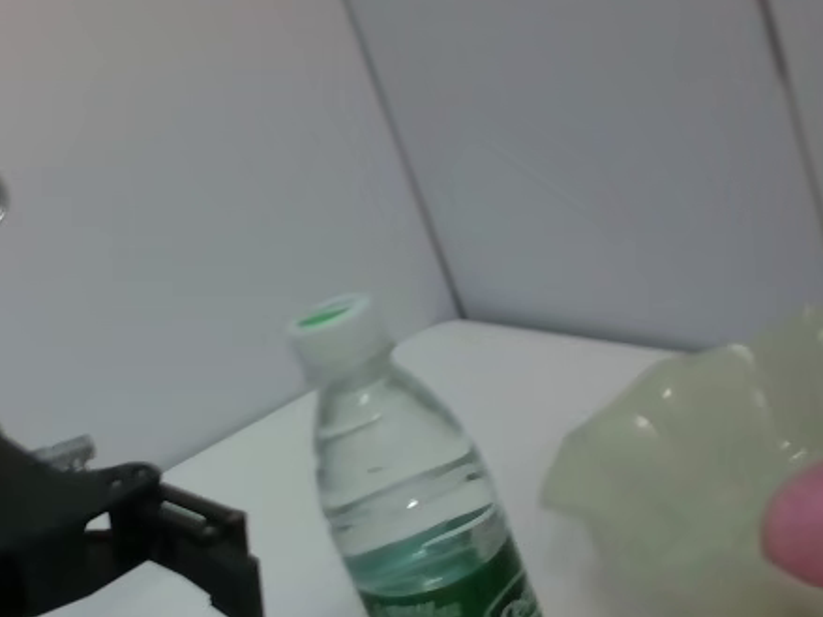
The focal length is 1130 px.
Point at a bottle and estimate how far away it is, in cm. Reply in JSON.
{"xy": [441, 569], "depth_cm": 38.7}
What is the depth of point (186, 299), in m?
0.845
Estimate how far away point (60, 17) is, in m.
0.776
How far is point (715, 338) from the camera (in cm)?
64.9
